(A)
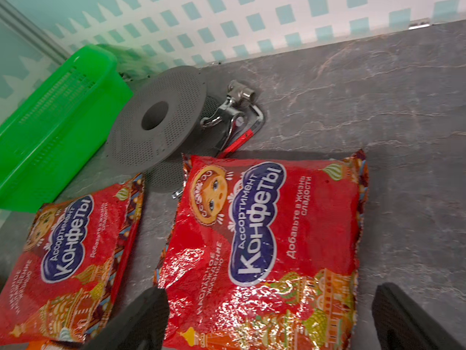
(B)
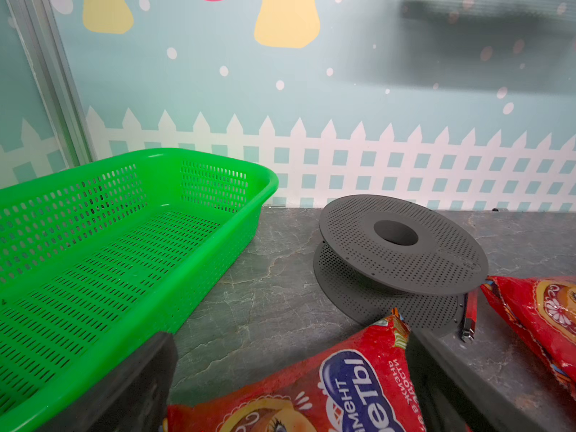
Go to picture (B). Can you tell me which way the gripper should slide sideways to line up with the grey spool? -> right
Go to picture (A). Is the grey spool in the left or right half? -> left
